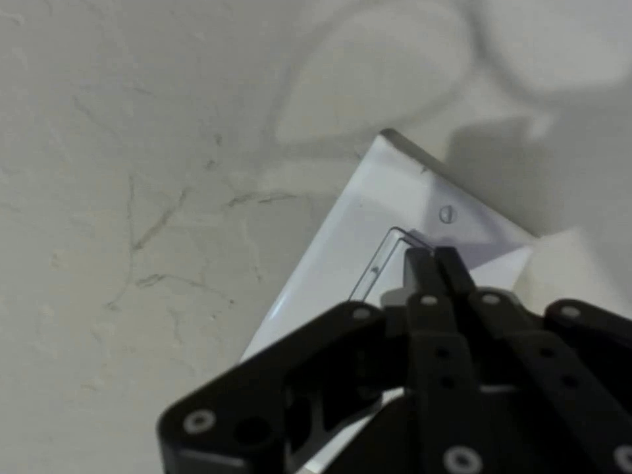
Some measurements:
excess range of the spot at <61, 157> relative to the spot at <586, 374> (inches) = 3.6
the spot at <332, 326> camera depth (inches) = 4.5
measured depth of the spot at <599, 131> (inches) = 7.9
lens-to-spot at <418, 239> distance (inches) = 7.4
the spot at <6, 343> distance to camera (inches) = 7.0
